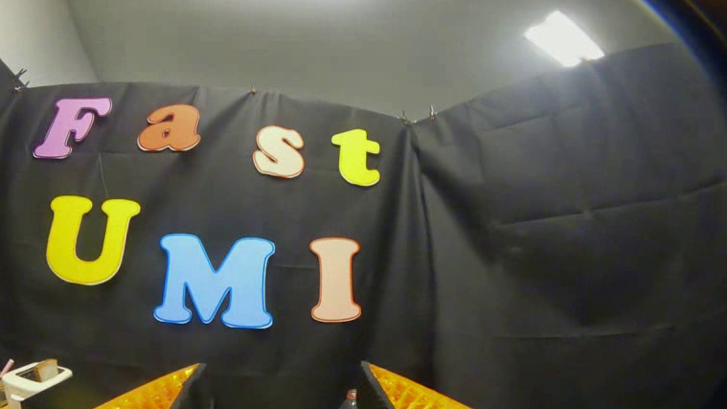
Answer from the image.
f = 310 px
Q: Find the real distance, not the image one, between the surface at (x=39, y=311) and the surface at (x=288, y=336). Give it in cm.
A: 81.2 cm.
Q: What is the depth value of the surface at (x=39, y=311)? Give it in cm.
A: 49.2 cm.
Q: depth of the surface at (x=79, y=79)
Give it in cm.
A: 140.5 cm.
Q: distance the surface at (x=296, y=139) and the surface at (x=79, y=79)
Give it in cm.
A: 192.8 cm.
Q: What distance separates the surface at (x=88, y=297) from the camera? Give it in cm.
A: 60.4 cm.
